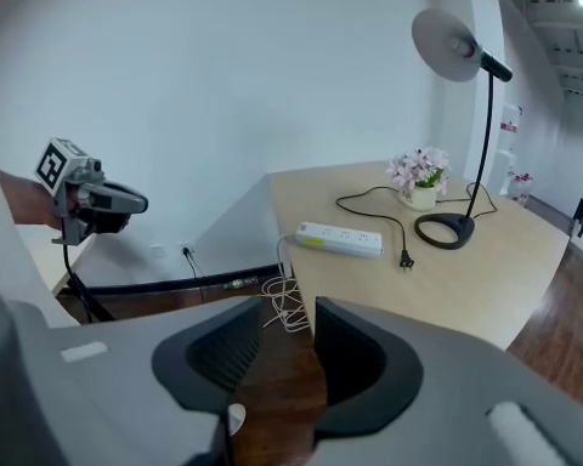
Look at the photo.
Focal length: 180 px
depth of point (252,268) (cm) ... 121.1
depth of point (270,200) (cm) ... 95.7
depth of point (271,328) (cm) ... 105.0
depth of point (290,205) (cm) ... 61.1
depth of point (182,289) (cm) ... 118.3
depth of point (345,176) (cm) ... 79.6
